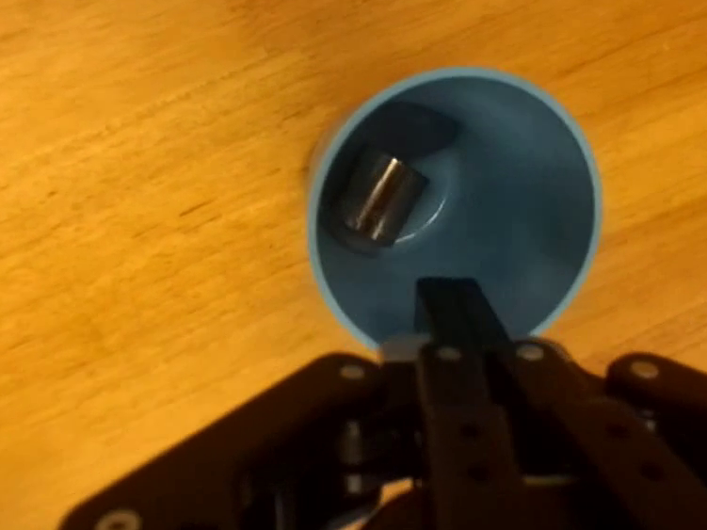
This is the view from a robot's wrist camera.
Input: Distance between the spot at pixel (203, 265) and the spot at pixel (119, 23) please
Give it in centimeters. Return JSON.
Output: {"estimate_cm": 9.0}
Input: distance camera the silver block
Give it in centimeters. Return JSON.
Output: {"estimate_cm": 24.8}
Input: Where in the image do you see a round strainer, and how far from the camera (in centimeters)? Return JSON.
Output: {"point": null, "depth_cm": null}
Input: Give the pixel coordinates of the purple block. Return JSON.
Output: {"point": null}
